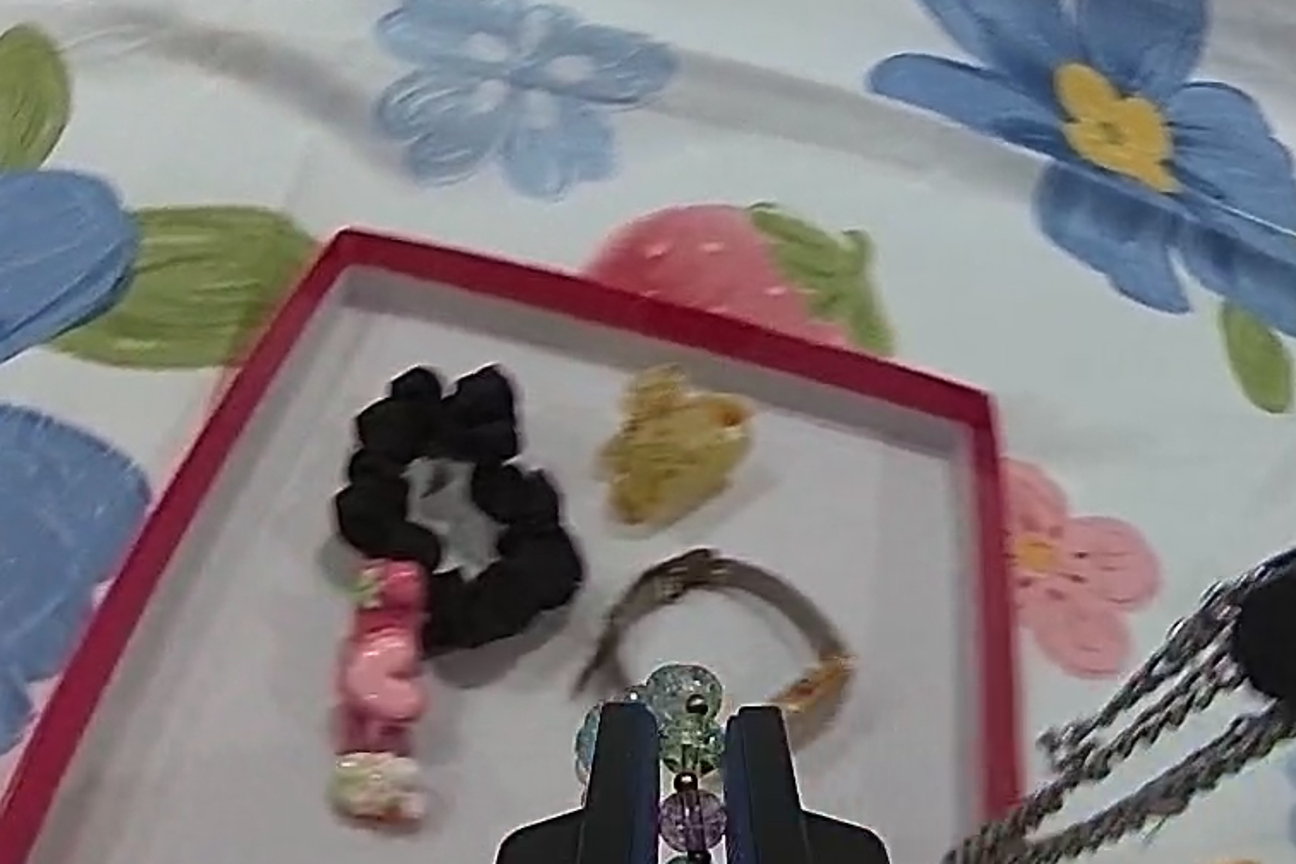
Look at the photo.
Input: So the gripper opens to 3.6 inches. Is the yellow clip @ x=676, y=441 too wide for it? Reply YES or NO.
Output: NO
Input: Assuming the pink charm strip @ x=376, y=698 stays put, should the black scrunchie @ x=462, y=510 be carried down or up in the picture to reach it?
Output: down
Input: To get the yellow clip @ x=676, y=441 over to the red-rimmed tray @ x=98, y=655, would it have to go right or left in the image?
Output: left
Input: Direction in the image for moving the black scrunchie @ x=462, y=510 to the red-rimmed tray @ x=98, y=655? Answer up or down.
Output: down
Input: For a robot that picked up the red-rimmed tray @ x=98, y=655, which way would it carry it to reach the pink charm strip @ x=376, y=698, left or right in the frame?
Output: right
